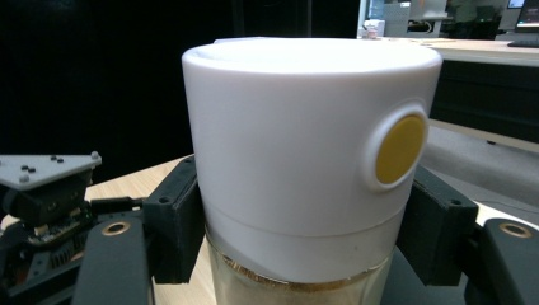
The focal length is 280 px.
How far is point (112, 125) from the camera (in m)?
1.269
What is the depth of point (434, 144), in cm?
211.8
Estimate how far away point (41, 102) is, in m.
1.083
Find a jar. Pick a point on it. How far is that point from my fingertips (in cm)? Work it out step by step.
Where the fingertips would meet: pixel (291, 168), depth ≈ 11.2 cm
Jar: pixel (299, 127), depth ≈ 4.8 cm
Ahead = object depth − fingertip depth = 4.8 − 11.2 = -6.4 cm
Right of the fingertips ≈ -0.4 cm
Down from the fingertips ≈ -1.1 cm
Total distance = √(ahead² + right² + down²) = √((-6.4)² + (-0.4)² + (-1.1)²) = 6.5 cm
